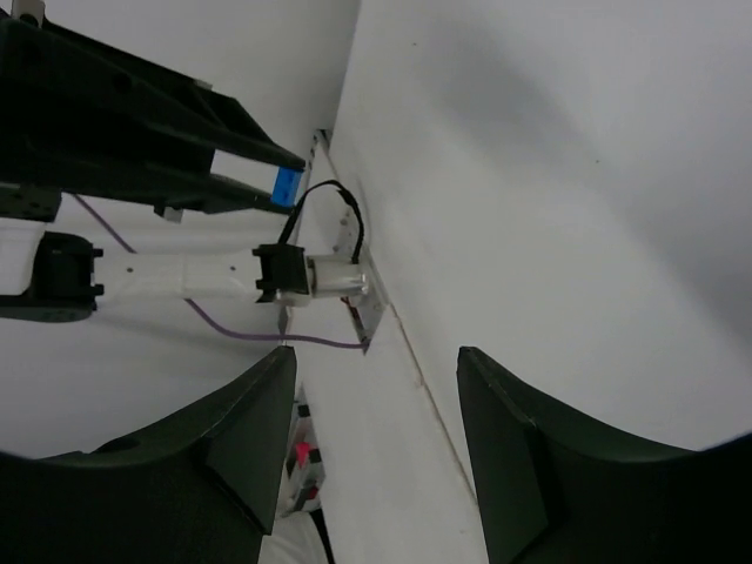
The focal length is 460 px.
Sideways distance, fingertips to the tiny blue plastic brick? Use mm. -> Left 39 millimeters
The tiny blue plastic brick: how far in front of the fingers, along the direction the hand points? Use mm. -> ~92 millimeters
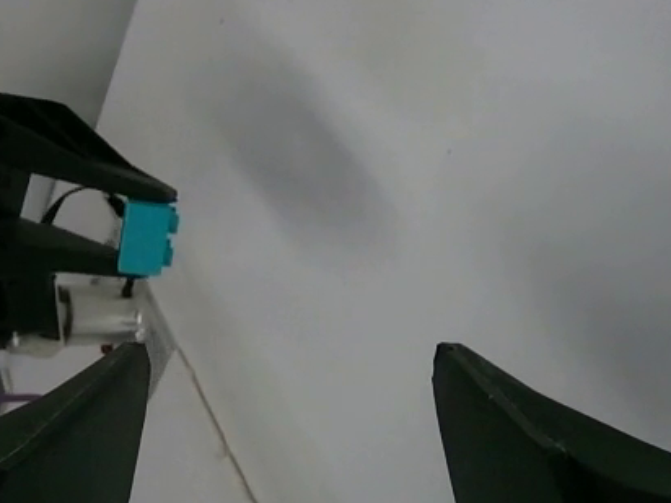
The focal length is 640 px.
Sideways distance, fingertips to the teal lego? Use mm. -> Left 63 millimeters
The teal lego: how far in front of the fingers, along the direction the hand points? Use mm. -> ~119 millimeters
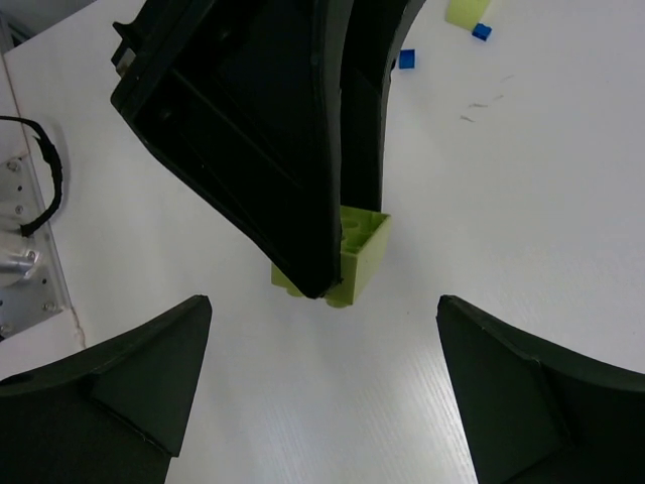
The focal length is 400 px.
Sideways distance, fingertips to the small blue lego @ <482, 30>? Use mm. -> Right 157 millimeters
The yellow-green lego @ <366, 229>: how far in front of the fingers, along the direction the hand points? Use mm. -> ~33 millimeters
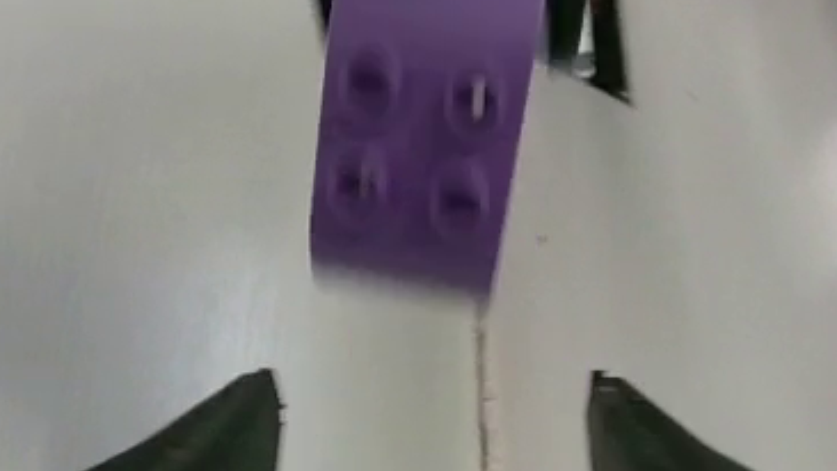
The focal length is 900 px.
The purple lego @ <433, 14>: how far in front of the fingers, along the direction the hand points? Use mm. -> ~39 millimeters
